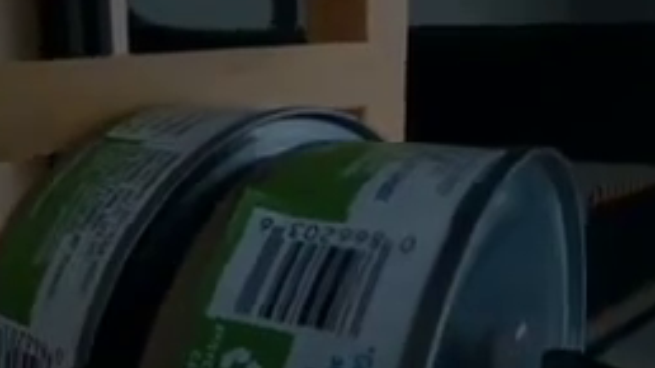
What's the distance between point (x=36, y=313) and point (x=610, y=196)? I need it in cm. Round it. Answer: Straight-line distance, point (x=36, y=313) to point (x=610, y=196): 291 cm.
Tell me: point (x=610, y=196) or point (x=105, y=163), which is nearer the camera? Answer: Between point (x=610, y=196) and point (x=105, y=163), the lens is nearest to point (x=105, y=163).
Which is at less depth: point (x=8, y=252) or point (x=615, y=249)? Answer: Comparing how far point (x=8, y=252) and point (x=615, y=249) are from the camera, the nearer is point (x=8, y=252).
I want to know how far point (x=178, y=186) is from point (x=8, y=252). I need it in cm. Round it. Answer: Measured in 3D, the distance from point (x=178, y=186) to point (x=8, y=252) is 3 cm.
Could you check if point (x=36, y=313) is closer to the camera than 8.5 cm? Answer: no
